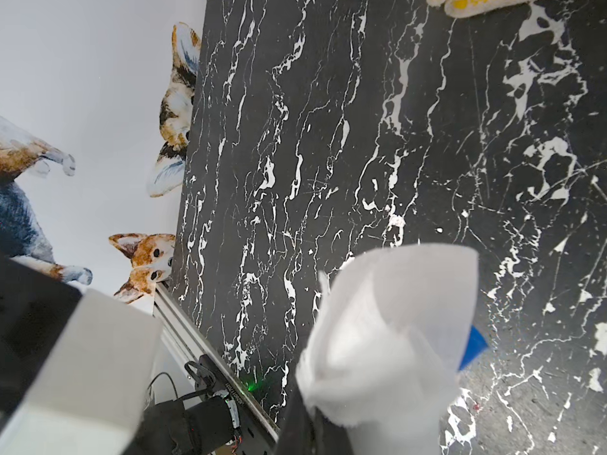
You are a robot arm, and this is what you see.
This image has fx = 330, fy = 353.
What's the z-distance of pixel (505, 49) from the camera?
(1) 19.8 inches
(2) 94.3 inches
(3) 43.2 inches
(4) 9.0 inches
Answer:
4
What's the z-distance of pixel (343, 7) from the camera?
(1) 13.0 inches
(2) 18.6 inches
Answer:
1
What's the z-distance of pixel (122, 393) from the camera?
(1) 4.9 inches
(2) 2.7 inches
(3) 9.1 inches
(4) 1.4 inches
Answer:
2
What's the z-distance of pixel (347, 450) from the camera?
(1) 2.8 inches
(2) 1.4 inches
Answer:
1
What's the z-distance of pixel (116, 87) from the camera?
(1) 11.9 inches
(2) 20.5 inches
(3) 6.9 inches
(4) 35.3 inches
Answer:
2
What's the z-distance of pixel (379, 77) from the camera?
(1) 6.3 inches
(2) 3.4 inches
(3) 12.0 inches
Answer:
3
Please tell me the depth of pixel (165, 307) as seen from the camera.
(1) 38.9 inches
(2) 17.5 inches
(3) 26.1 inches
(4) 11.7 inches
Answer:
3
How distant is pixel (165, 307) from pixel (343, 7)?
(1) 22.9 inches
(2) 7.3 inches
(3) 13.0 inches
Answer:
1
